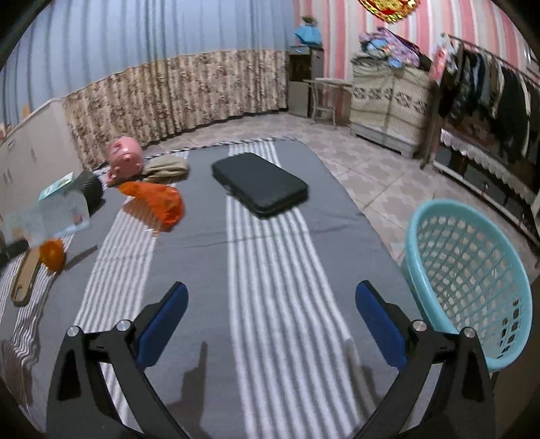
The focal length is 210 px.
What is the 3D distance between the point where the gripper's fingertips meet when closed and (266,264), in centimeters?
5.8

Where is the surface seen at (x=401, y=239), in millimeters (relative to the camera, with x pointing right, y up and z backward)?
(609, -82, -834)

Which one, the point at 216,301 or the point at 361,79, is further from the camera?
the point at 361,79

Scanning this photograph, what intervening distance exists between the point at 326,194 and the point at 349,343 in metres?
0.19

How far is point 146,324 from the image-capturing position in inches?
2.61

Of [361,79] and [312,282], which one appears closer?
[312,282]

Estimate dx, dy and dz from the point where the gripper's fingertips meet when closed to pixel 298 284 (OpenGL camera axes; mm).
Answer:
(22, -17, -41)

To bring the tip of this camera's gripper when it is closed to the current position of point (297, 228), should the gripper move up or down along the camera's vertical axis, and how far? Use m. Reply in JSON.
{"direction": "up", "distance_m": 0.029}

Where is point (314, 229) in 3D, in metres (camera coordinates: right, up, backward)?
(0.047, -0.008, -0.222)

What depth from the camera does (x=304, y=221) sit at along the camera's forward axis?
0.756 ft

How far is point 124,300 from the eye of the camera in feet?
0.49

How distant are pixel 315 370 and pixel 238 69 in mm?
2779

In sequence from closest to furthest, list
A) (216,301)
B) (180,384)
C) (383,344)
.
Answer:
(383,344) → (180,384) → (216,301)

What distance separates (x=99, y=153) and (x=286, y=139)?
221.8cm

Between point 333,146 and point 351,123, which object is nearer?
point 333,146

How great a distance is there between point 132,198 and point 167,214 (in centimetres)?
11.6

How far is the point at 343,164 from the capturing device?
1.40m

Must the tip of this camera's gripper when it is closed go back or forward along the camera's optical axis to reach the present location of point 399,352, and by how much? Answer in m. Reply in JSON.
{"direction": "back", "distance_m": 0.075}

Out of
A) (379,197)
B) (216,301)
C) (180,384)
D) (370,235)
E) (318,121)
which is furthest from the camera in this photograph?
(318,121)

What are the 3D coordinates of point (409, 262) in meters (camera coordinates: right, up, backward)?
(0.130, -0.038, -0.160)

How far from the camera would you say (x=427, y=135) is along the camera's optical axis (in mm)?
1442

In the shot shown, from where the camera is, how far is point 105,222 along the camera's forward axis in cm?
23.8

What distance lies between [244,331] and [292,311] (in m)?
0.04

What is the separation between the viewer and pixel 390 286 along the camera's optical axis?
0.525 ft

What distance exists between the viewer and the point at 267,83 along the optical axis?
2333 millimetres

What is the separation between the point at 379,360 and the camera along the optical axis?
11.1 centimetres

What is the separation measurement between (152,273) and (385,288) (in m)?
0.22
